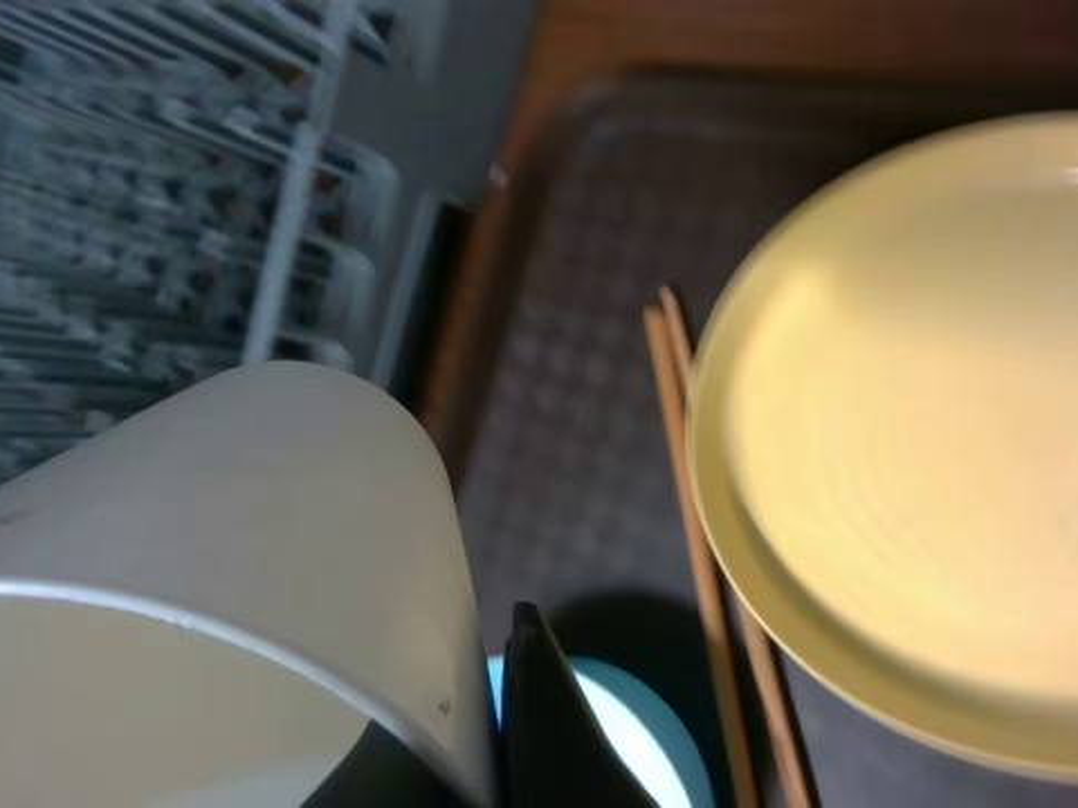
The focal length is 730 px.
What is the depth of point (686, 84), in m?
0.291
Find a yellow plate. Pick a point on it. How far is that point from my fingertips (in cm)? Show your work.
Where the fingertips would meet: at (474, 668), depth ≈ 9.5 cm
Yellow plate: at (944, 438), depth ≈ 23.4 cm
Ahead = object depth - fingertip depth = 23.4 - 9.5 = 13.9 cm
Right of the fingertips ≈ 15.2 cm
Down from the fingertips ≈ -2.2 cm
Distance = sqrt(ahead^2 + right^2 + down^2) = sqrt(13.9^2 + 15.2^2 + (-2.2)^2) = 20.7 cm
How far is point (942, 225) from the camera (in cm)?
23.5
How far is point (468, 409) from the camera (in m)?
0.343
